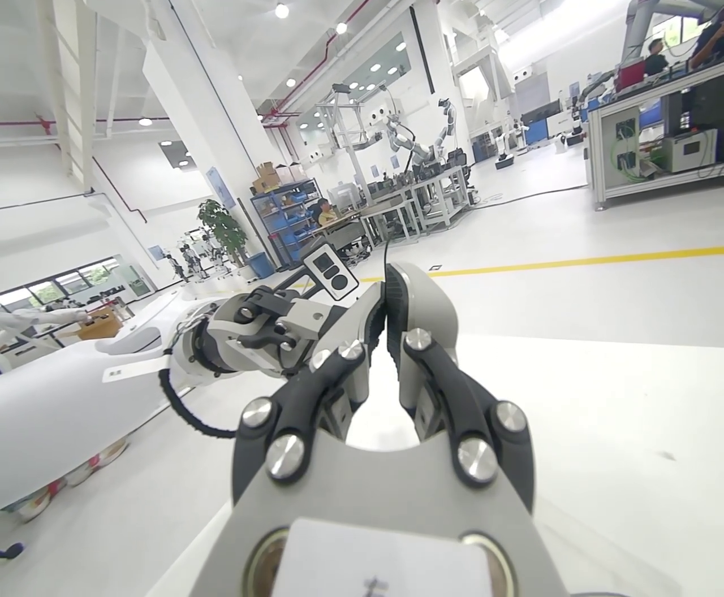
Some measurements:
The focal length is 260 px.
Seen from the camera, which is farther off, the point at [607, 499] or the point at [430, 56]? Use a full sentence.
Of the point at [607, 499] and the point at [430, 56], the one with the larger depth is the point at [430, 56].
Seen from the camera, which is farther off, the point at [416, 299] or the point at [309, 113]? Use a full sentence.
Of the point at [416, 299] and the point at [309, 113], the one with the larger depth is the point at [309, 113].
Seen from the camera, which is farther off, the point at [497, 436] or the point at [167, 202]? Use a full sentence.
Of the point at [497, 436] and the point at [167, 202], the one with the larger depth is the point at [167, 202].
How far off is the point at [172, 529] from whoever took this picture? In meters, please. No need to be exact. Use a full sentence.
The range from the camera to the point at [172, 529] is 1.2 m.
